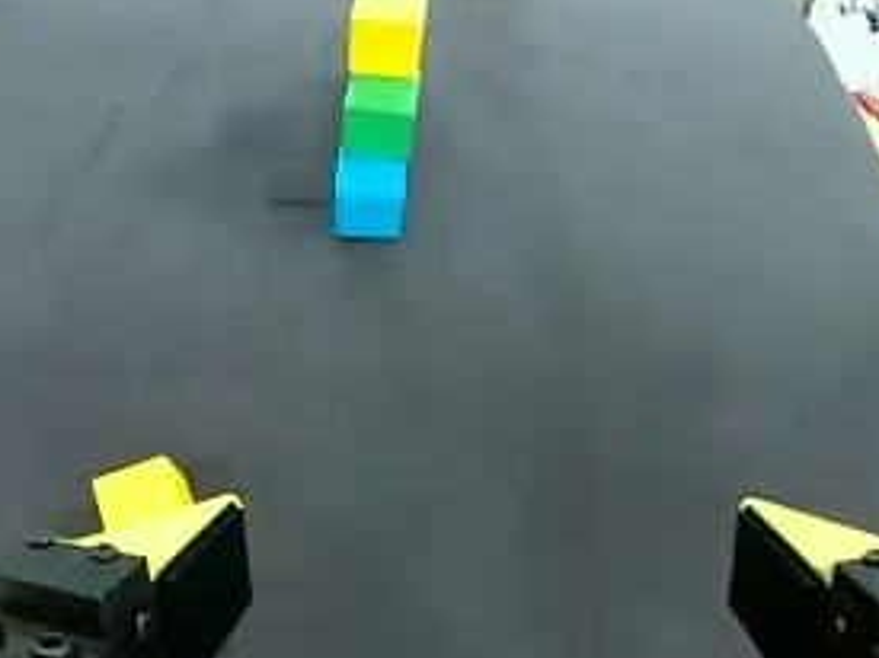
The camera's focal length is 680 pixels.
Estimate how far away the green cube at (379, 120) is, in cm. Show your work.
Physical span ≈ 3.3 cm
Endpoints: (377, 153), (383, 77)
Apparent span = √((383 − 377)² + (153 − 77)²) = 76 px
Distance = focal length × physical span ÷ apparent span = 680 × 3.3 ÷ 76 = 29.5 cm
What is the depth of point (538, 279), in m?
0.31
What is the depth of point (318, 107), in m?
0.36
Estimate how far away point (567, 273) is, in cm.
31.9
